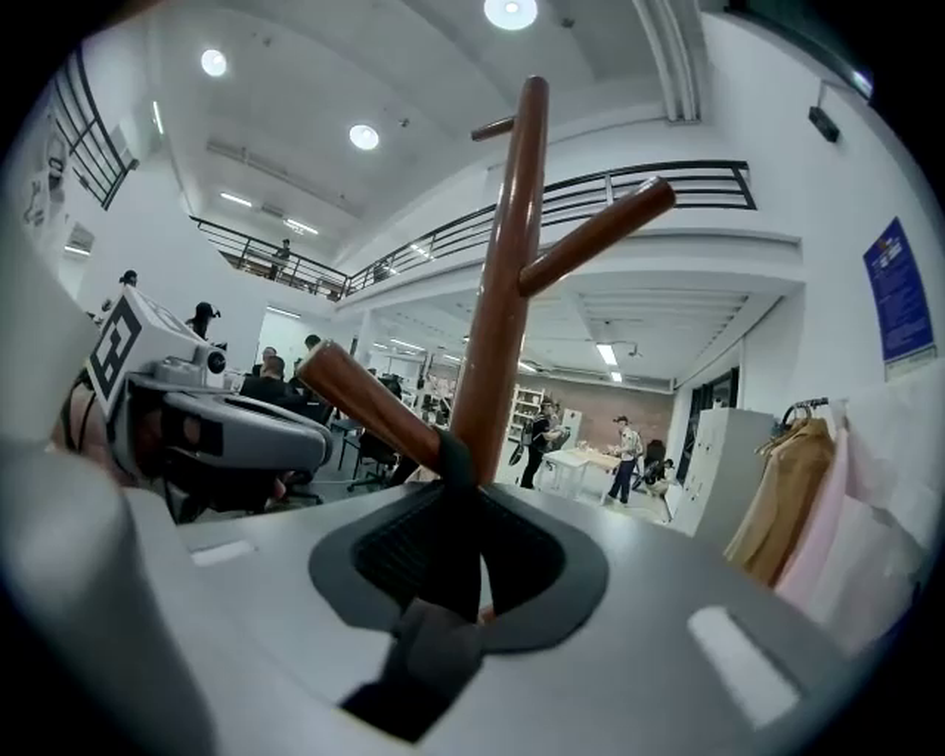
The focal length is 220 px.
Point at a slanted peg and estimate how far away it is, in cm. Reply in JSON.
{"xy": [363, 397], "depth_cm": 8.6}
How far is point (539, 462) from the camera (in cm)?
348.9
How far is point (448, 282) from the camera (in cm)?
261.3
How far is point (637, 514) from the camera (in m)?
2.873
